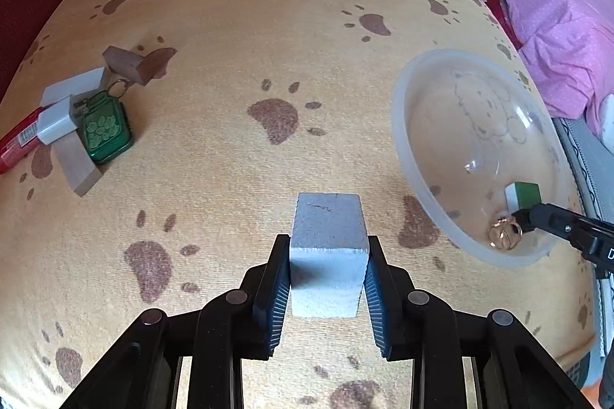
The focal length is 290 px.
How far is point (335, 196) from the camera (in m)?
0.130
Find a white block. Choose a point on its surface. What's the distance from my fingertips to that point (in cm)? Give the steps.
Where the fingertips would meet: at (324, 243), depth: about 13.1 cm
White block: at (328, 252), depth: about 10.2 cm
Forward = object depth - fingertip depth = 10.2 - 13.1 = -2.9 cm
Right of the fingertips: about 0.1 cm
Down from the fingertips: about -0.4 cm
Distance = sqrt(forward^2 + right^2 + down^2) = sqrt((-2.9)^2 + 0.1^2 + (-0.4)^2) = 2.9 cm
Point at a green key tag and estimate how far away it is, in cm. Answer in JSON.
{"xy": [104, 129], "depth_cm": 18.1}
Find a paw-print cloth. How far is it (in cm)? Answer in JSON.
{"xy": [277, 50], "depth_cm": 26.2}
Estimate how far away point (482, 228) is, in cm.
22.7
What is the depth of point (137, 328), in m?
0.059
